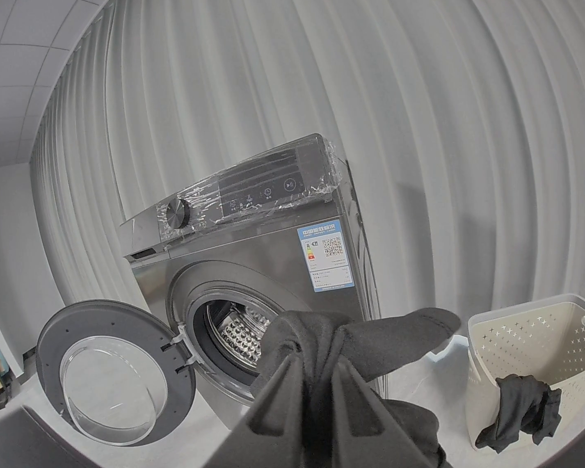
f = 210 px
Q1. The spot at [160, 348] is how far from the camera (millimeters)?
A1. 468 millimeters.

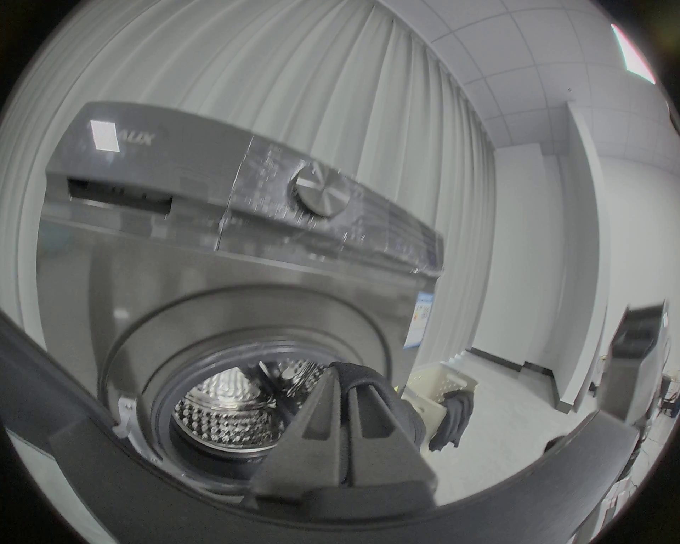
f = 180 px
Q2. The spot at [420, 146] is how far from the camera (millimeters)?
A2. 906 millimeters.

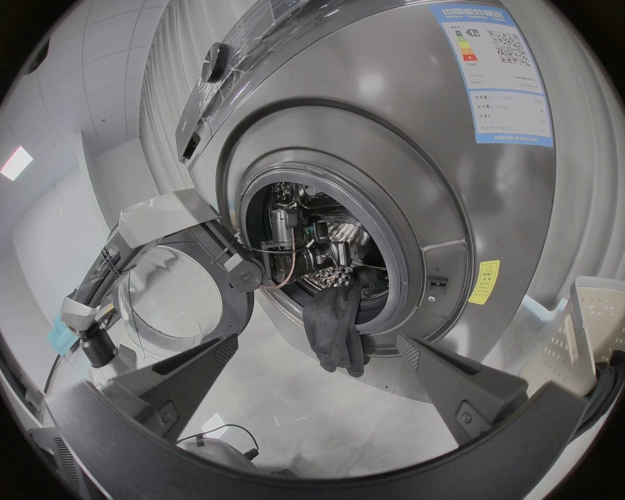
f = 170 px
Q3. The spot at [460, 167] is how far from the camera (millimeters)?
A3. 90 millimeters.

